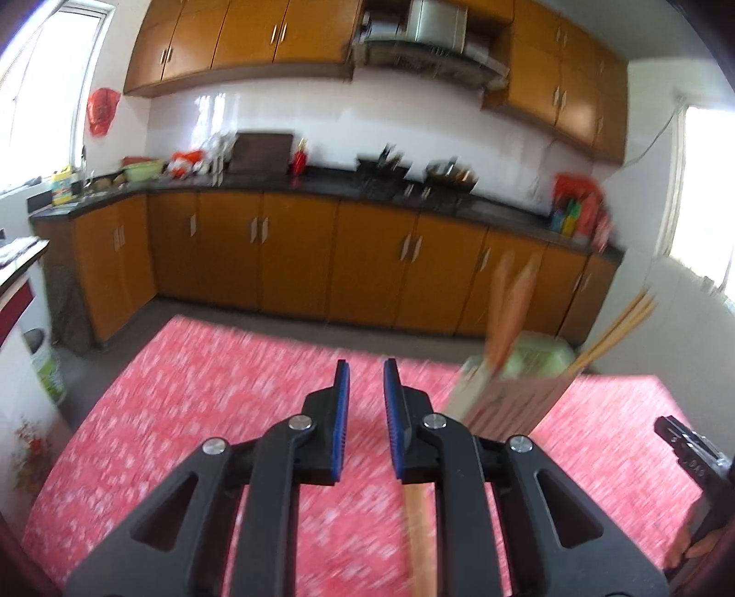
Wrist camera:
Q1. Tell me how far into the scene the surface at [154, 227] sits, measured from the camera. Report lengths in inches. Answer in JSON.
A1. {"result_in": 50.5}

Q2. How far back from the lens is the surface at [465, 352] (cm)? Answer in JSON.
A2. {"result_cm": 158.4}

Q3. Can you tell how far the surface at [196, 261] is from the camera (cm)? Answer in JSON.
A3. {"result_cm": 139.1}

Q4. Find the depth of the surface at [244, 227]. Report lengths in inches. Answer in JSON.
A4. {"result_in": 51.5}

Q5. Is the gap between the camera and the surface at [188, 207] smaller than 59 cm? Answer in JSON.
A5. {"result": false}

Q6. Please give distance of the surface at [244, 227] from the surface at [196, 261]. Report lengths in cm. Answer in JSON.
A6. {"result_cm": 38.5}

